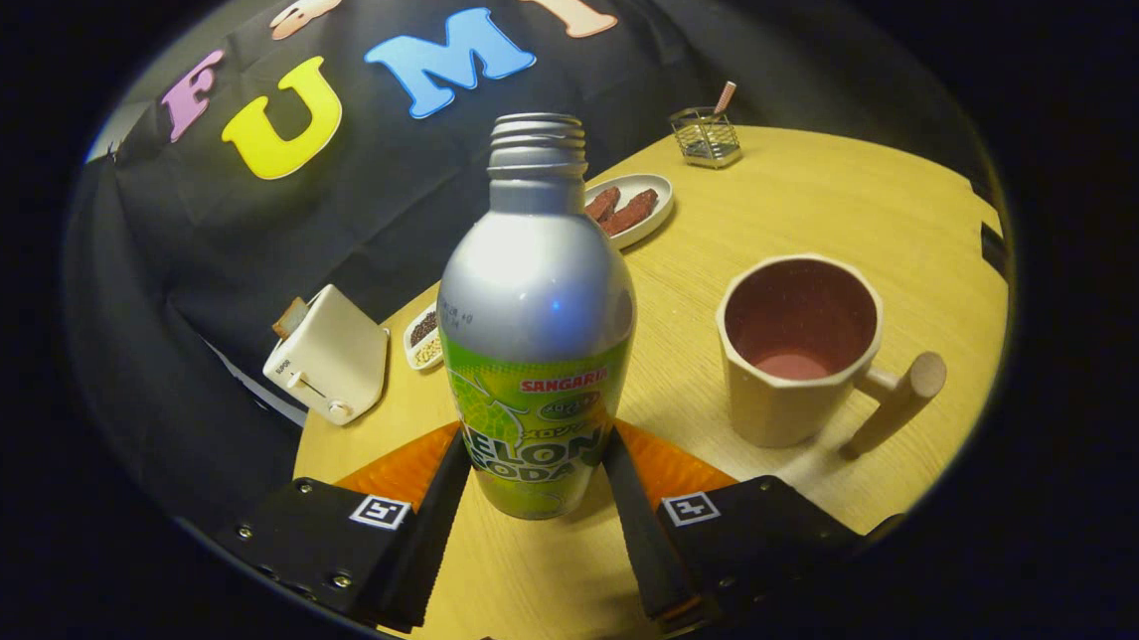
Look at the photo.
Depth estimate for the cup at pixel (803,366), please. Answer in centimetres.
13.9 cm

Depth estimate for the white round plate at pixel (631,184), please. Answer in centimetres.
44.6 cm

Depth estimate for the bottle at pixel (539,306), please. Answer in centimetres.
7.6 cm

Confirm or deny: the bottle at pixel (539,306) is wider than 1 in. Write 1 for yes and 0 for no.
1

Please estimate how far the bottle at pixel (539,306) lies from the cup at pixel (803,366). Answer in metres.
0.174 m

